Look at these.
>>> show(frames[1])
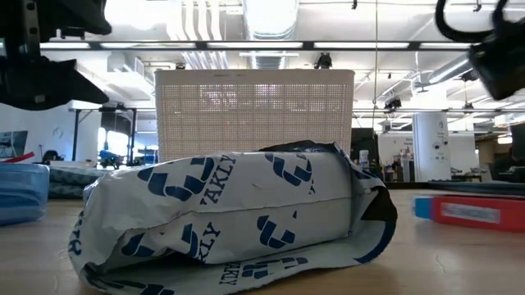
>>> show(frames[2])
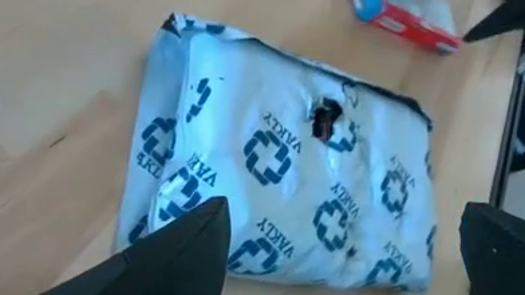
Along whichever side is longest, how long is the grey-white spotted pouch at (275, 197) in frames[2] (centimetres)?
18.5 centimetres
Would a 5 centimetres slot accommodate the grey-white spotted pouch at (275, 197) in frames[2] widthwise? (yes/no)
No
